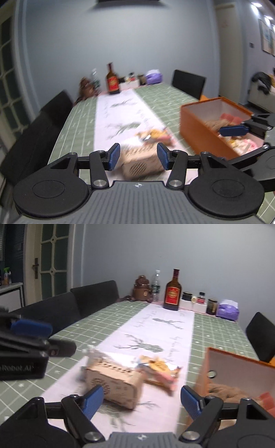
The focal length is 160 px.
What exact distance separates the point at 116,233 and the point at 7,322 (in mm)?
1214

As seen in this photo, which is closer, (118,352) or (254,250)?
(118,352)

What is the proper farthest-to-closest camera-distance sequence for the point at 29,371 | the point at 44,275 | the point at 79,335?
the point at 44,275 → the point at 79,335 → the point at 29,371

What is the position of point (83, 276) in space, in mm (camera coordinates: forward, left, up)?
(1315, 466, 519)

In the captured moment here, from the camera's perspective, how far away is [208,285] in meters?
1.023

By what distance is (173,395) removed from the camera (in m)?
0.364

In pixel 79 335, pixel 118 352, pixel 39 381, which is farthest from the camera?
pixel 79 335

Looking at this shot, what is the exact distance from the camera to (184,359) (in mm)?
511

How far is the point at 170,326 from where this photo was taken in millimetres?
743

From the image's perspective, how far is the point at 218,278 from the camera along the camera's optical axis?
98.1cm

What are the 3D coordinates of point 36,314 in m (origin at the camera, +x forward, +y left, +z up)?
(0.544, 0.380, 0.088)

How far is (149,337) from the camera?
630 millimetres

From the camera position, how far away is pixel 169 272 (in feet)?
3.548

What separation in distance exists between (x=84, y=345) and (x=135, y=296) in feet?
2.213

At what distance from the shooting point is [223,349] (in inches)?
23.65

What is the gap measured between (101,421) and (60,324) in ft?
1.587

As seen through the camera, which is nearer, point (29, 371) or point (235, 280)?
point (29, 371)

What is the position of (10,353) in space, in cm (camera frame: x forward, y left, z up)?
(7.9, 7.8, -0.9)

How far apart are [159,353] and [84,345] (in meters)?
0.250

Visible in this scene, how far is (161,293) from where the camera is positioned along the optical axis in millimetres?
1154

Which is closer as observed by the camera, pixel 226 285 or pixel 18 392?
pixel 18 392

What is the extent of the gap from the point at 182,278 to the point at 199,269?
132 mm

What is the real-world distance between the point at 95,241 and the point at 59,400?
1.248m
